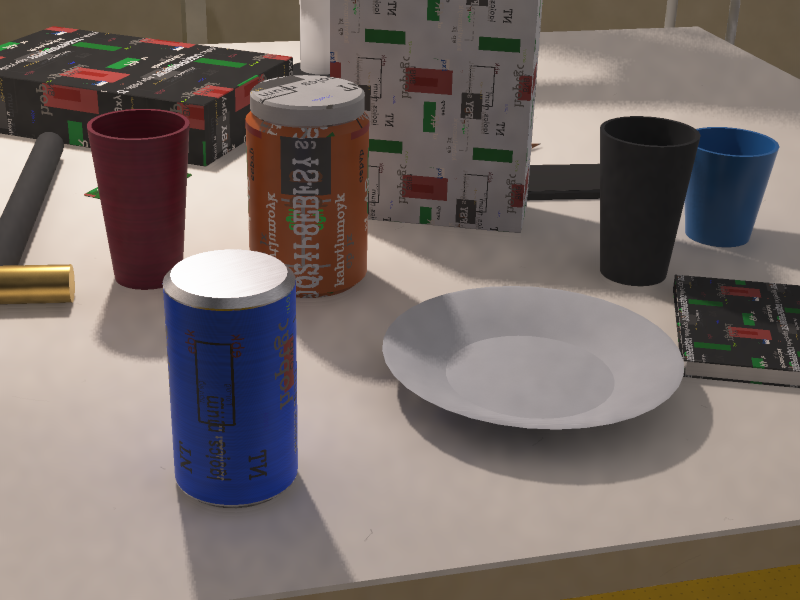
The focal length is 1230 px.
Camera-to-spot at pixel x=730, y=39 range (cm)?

205.9cm

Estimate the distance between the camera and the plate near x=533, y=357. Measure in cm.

79.3cm

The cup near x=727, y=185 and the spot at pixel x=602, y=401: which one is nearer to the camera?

The spot at pixel x=602, y=401

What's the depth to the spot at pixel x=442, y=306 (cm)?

82.3cm

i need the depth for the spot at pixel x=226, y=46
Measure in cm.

149.2cm

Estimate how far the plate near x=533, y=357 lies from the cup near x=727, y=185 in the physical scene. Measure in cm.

25.6cm

